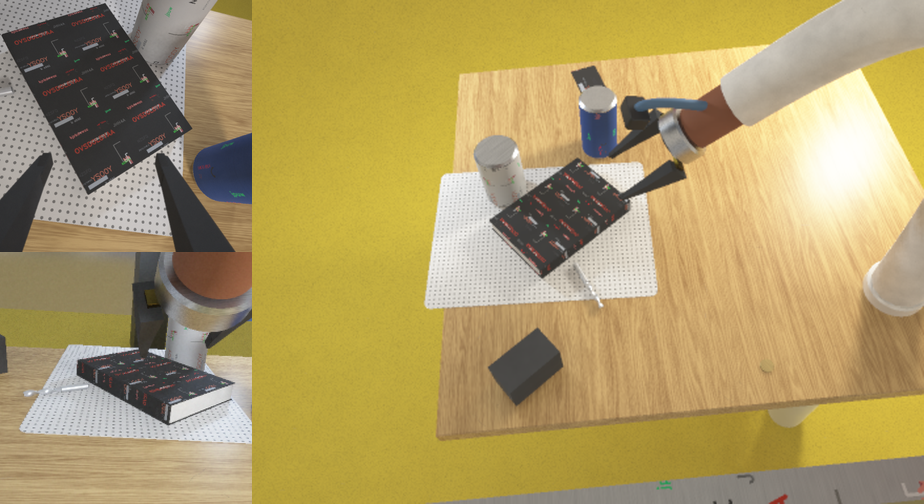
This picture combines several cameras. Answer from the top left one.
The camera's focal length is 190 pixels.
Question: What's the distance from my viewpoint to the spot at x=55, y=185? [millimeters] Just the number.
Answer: 203

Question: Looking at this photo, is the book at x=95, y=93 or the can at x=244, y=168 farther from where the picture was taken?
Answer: book

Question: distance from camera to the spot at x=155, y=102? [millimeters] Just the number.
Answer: 231

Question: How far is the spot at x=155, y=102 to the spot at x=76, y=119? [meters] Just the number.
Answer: 0.094

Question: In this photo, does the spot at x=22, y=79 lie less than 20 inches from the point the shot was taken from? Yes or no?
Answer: Yes

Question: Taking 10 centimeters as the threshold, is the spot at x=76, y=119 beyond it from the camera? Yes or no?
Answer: Yes

